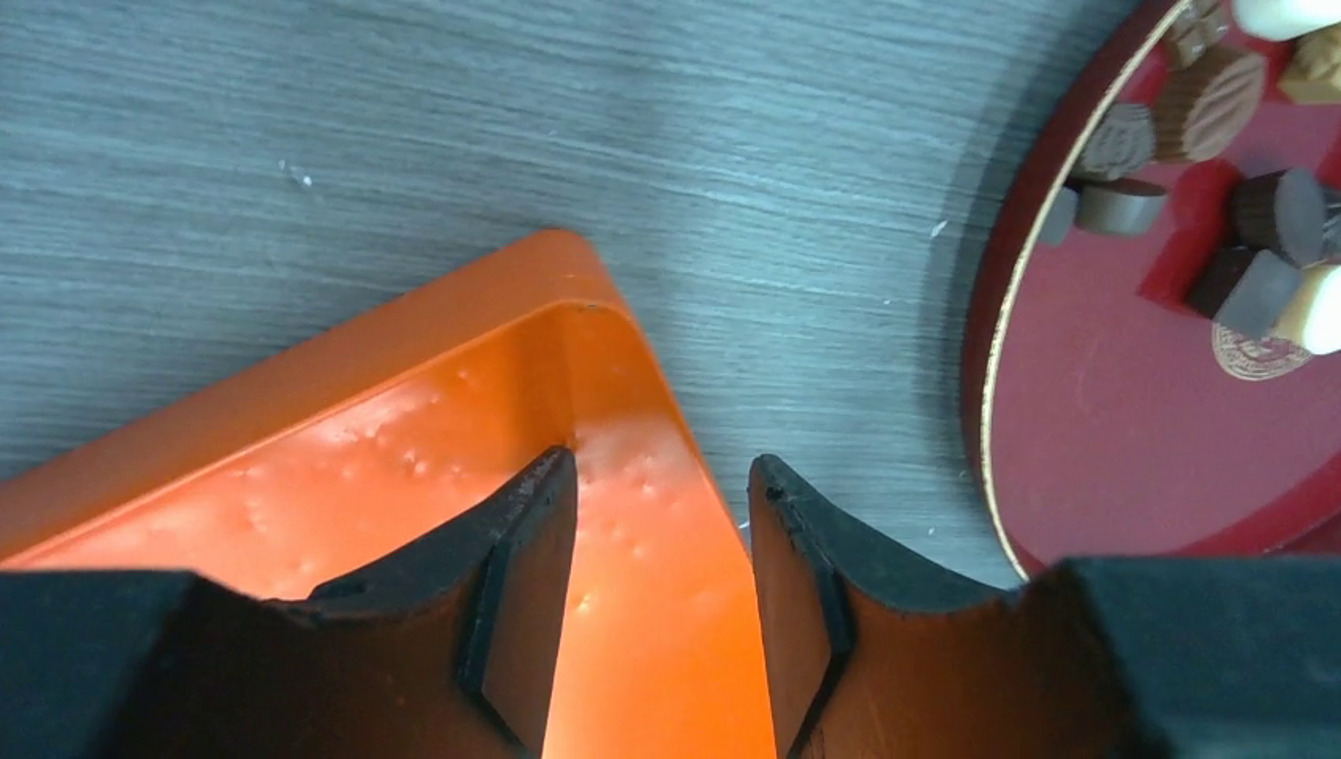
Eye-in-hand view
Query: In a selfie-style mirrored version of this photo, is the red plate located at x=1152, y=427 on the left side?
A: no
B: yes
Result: B
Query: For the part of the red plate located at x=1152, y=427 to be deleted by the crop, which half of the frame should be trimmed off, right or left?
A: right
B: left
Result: A
